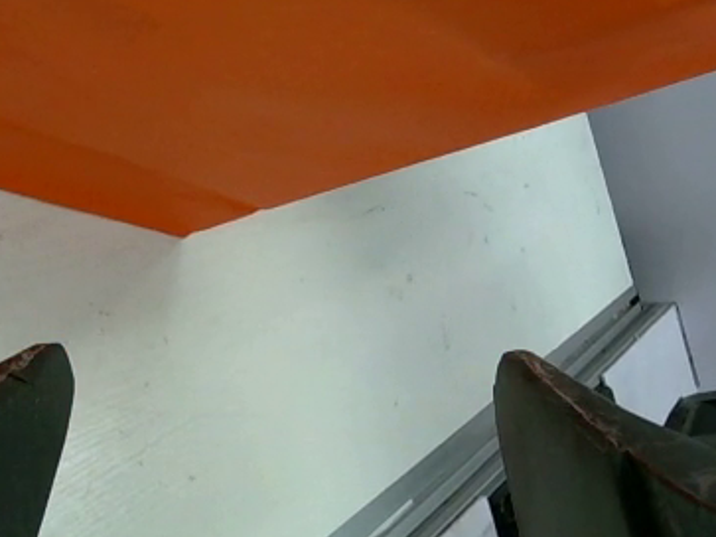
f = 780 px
Point (x=715, y=348) is how far from the camera?
[a] 0.80 m
[b] 1.19 m
a
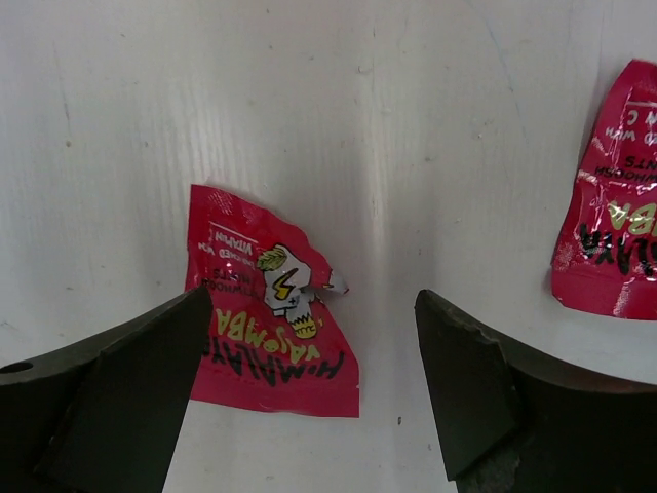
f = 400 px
Point (x=190, y=144) is how far from the camera?
[a] 0.17 m
[b] 0.30 m
a
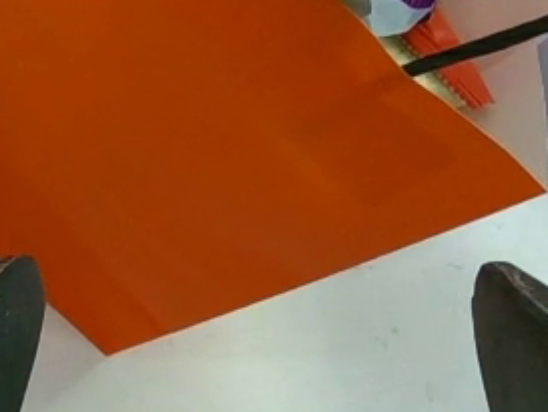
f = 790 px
Point (x=137, y=85) is how far from the camera?
[a] 0.43 m
[b] 0.72 m
[c] 0.26 m
c
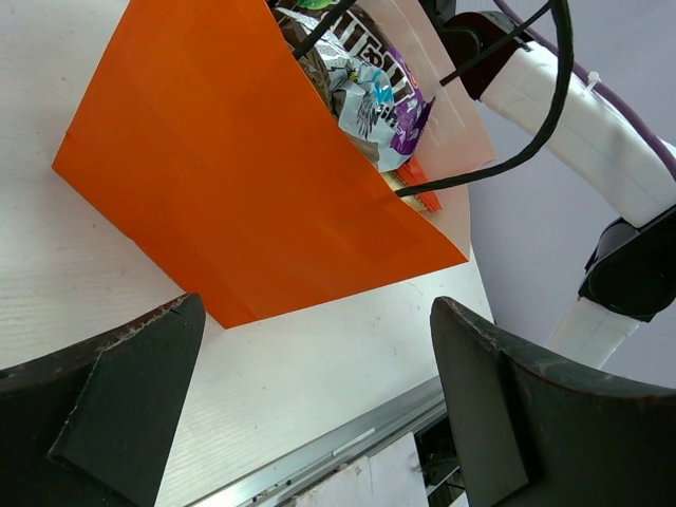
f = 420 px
Point (x=145, y=348) is how far from the camera?
[a] 0.15 m
[b] 0.21 m
[c] 0.10 m
c
